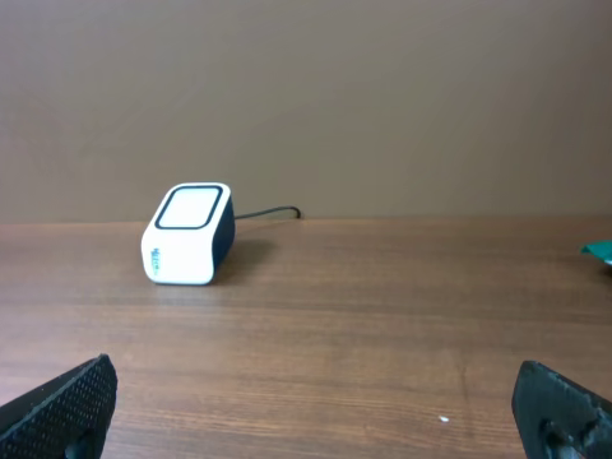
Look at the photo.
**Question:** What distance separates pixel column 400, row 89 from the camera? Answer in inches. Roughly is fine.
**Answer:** 21 inches

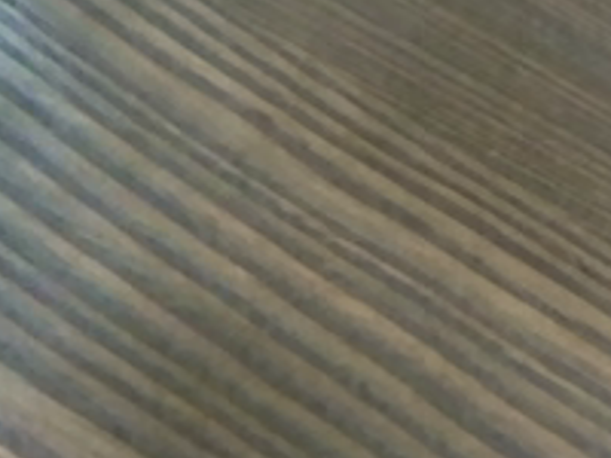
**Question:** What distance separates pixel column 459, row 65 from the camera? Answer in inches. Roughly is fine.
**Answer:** 9 inches

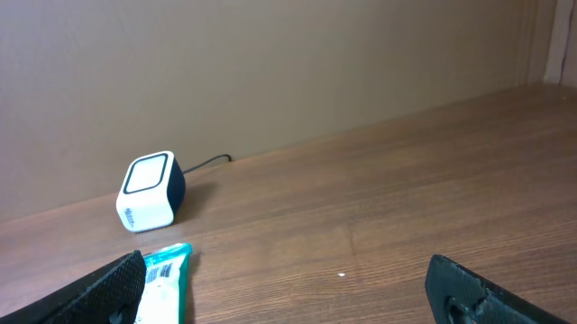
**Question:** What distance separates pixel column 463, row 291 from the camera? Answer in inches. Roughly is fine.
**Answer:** 3 inches

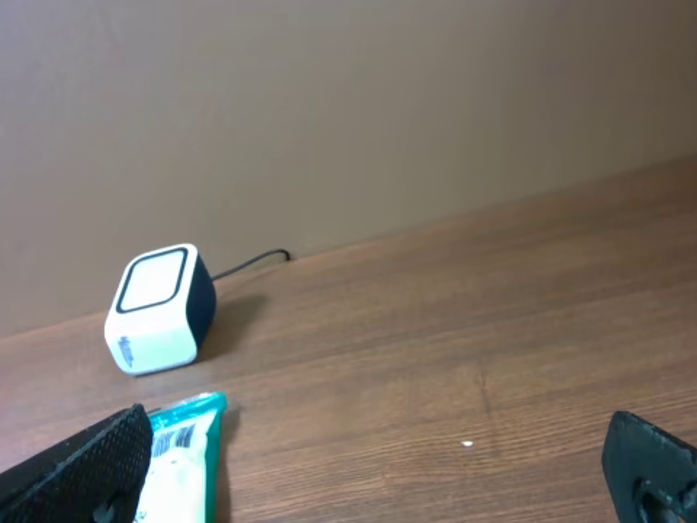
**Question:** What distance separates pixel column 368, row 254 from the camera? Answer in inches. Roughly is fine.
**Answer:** 23 inches

